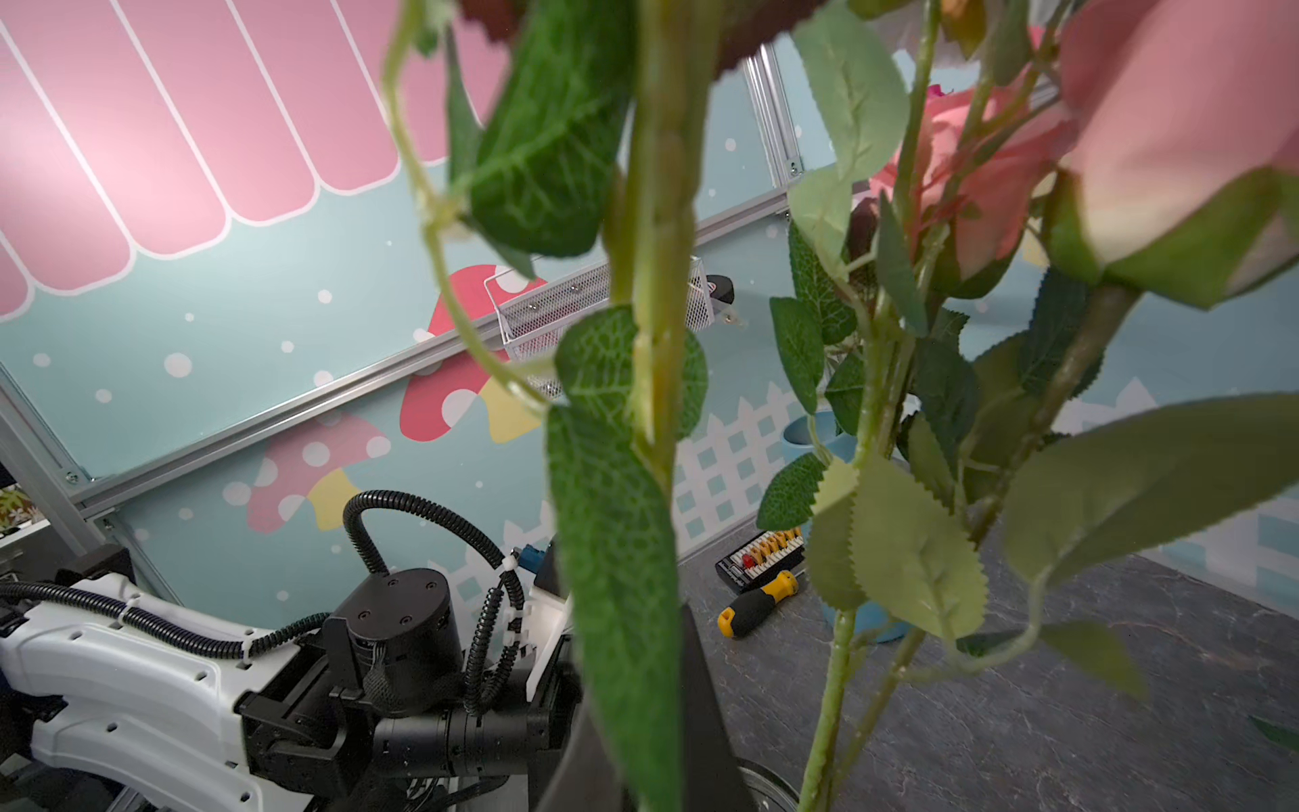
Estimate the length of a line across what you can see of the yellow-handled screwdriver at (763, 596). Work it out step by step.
Physical size ≈ 10.8 cm
Edge pixels: (722, 633), (791, 573)
Apparent size = √((791 − 722)² + (633 − 573)²) = 91 px
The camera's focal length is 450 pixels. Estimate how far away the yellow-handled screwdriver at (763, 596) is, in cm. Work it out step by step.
Distance from the camera = focal length × physical size / apparent size = 450 × 10.8 / 91 = 53.4 cm
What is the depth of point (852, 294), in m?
0.133
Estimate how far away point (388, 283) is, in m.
0.599
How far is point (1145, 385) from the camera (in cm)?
42.3
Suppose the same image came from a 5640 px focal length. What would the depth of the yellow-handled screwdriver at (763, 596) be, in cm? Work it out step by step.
Distance from the camera = focal length × physical size / apparent size = 5640 × 10.8 / 91 = 669.4 cm
